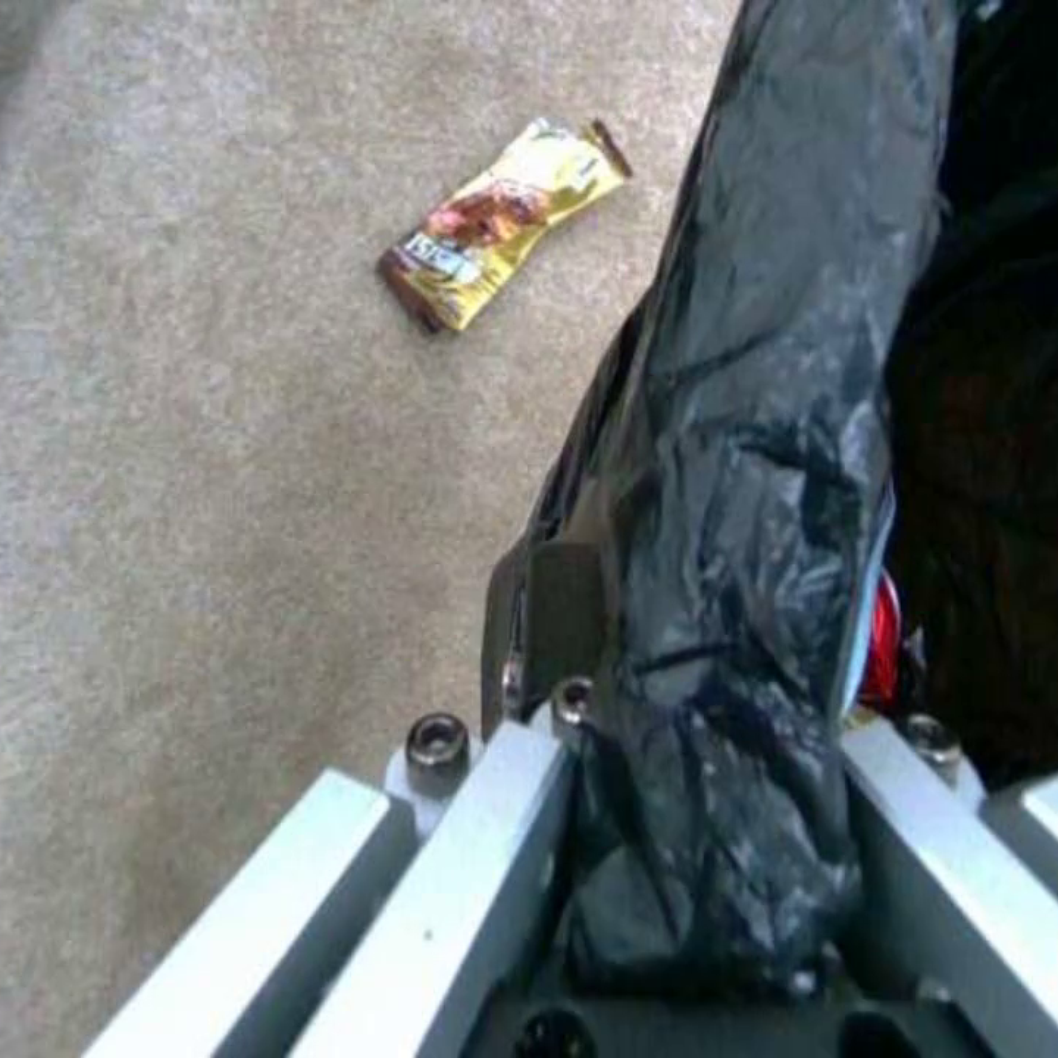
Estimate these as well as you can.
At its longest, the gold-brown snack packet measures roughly 19.8cm.
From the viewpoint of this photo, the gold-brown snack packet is 53.6cm away.
